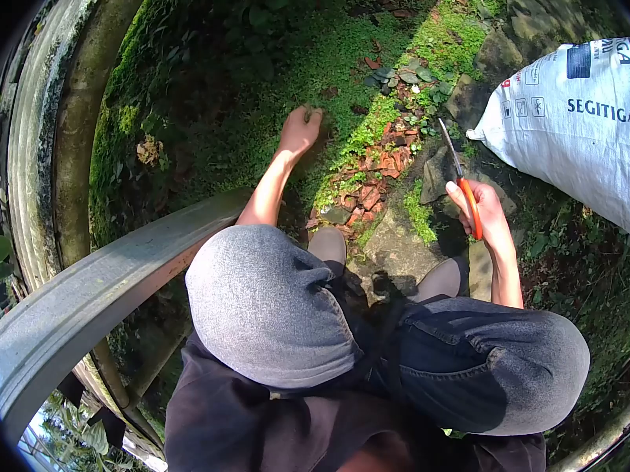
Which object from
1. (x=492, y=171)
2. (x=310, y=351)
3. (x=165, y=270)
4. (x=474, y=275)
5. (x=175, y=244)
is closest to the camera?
(x=310, y=351)

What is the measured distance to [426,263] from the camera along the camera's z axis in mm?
515

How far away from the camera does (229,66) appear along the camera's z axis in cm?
44.6

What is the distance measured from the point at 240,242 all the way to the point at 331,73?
1.461 feet

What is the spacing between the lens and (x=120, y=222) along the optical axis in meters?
0.759

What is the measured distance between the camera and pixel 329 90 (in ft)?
1.469

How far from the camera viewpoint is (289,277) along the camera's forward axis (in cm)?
16.3

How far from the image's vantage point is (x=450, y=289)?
46.9cm

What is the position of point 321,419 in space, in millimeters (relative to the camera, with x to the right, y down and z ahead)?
(4, 194, 203)

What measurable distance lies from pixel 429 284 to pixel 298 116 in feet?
1.432

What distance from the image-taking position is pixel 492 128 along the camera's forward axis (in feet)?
1.155

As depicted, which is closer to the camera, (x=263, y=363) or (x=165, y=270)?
(x=263, y=363)

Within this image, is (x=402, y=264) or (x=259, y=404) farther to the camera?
(x=402, y=264)

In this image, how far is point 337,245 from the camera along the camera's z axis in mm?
558

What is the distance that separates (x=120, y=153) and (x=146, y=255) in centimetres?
69.2

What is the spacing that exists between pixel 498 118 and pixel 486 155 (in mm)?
88

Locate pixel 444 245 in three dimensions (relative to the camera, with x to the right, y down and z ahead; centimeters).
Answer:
(28.8, 2.0, 48.9)

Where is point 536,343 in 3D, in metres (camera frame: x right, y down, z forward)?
(0.203, 0.098, 0.135)

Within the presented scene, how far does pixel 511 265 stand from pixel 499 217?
0.234ft

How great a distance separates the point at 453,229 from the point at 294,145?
0.381 metres

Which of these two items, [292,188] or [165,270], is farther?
[292,188]

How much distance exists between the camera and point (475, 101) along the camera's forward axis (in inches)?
14.35

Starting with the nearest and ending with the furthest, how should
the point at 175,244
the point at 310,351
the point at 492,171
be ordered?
the point at 310,351, the point at 175,244, the point at 492,171
